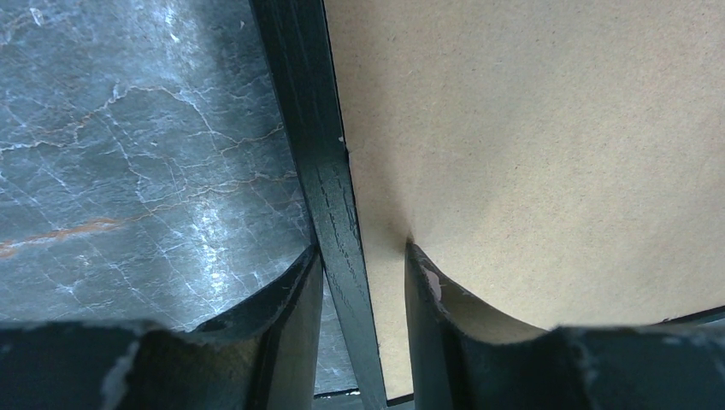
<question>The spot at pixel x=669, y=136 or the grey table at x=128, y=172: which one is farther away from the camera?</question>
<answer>the spot at pixel x=669, y=136</answer>
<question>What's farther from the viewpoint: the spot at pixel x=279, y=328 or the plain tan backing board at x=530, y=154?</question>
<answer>the plain tan backing board at x=530, y=154</answer>
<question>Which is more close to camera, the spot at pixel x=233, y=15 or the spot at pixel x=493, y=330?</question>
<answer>the spot at pixel x=493, y=330</answer>
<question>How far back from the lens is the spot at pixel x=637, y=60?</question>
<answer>11.4 cm</answer>
